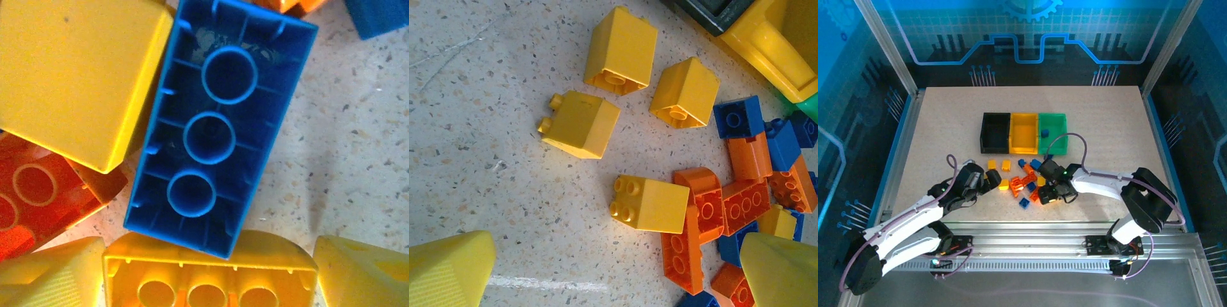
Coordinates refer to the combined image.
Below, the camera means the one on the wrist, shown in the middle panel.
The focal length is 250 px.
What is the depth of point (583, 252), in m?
0.17
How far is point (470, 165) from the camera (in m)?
0.13
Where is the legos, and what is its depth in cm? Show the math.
Location: (655, 205)
Edges: (614, 199), (685, 211)
Size in the image = √((685 - 614)² + (211 - 199)²) = 72 px
Actual size ≈ 4.8 cm
Distance from the camera = focal length · actual size / size in the image = 250 · 4.8 / 72 = 16.7 cm
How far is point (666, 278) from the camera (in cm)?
20.0
